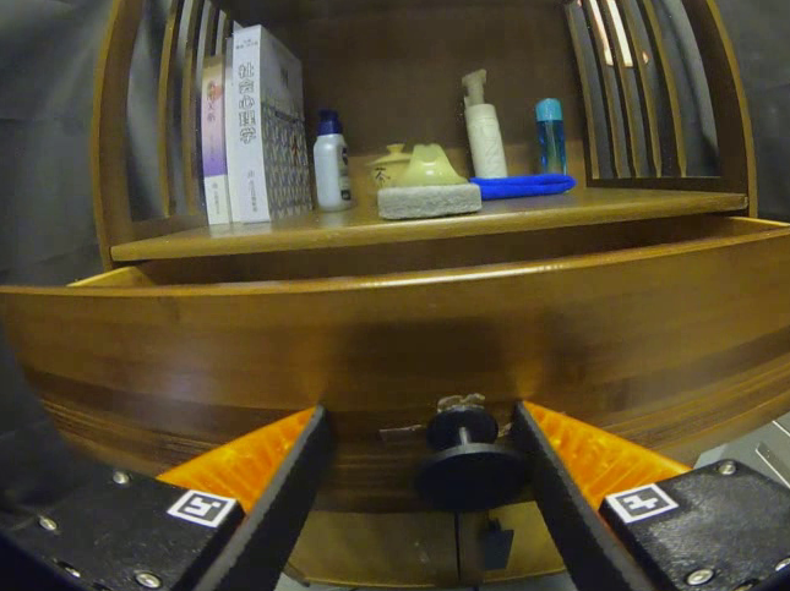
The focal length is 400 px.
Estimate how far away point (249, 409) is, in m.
0.147
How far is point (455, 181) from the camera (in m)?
0.277
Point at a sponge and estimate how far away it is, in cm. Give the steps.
Location: (409, 202)
Edges: (377, 203), (480, 199)
Apparent size = √((480 - 377)² + (203 - 199)²) = 103 px
Real size ≈ 7.2 cm
Distance from the camera = focal length · real size / apparent size = 400 · 7.2 / 103 = 28.0 cm
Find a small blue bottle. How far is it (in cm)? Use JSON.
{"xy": [550, 119], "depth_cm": 48.4}
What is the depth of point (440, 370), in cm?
14.4
